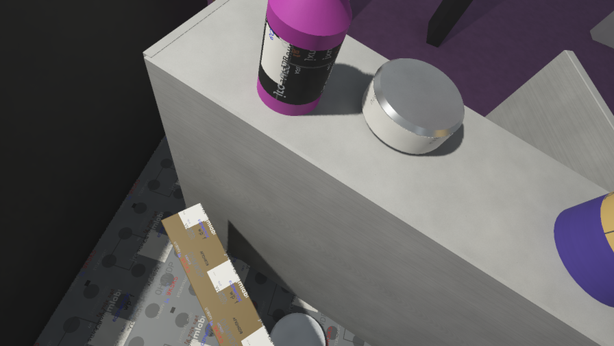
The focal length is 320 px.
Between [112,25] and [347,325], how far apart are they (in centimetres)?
63.7

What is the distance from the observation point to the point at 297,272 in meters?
0.512

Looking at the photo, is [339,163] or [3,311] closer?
[339,163]

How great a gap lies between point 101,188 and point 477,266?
0.599 meters

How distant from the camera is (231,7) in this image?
312mm

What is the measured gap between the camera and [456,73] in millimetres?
2128

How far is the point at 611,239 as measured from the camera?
232 mm

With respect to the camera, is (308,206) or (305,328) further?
(305,328)

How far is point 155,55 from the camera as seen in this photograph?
265 millimetres

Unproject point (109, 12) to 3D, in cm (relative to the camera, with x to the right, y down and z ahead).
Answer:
(-27.0, -22.0, 43.3)

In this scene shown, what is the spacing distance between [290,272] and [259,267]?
0.111 m

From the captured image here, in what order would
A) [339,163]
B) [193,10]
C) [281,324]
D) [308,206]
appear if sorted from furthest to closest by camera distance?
[193,10]
[281,324]
[308,206]
[339,163]

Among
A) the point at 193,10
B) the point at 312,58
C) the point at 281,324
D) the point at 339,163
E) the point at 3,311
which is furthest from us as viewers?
the point at 193,10

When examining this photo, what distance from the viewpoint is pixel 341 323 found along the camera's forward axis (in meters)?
0.628

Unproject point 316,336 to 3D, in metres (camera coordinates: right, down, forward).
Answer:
(0.019, 0.320, 0.620)

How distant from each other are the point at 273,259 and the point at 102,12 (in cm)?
43.0

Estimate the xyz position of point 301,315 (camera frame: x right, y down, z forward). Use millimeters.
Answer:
(-10, 279, 622)

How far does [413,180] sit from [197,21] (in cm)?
24.2

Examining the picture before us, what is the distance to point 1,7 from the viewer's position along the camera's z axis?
0.293m

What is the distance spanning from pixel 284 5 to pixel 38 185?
1.386 feet

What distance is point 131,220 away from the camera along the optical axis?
2.131 ft

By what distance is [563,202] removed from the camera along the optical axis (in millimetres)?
297

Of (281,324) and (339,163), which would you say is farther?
(281,324)
